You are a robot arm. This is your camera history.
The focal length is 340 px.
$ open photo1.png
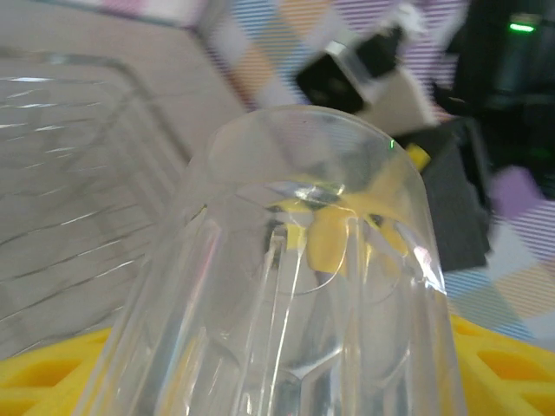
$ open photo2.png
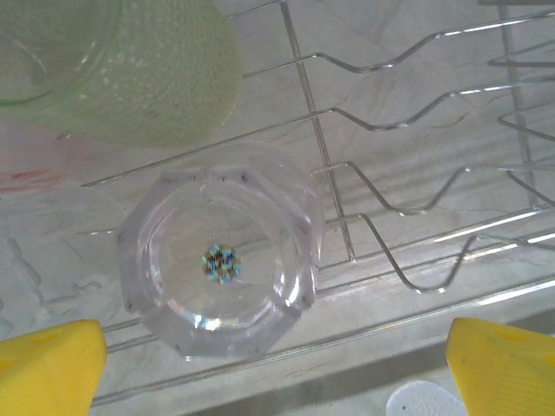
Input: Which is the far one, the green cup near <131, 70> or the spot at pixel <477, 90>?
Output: spot at pixel <477, 90>
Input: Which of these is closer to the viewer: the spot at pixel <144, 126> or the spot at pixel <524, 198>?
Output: spot at pixel <144, 126>
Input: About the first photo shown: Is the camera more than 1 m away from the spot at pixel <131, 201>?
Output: nope
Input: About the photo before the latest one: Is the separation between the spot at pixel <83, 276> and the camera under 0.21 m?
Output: nope
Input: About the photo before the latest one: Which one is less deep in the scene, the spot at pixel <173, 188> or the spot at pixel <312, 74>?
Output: spot at pixel <312, 74>
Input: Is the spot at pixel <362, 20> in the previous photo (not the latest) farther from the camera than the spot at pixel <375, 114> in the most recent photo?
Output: yep
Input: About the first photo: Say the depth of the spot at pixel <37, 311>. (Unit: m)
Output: 0.306
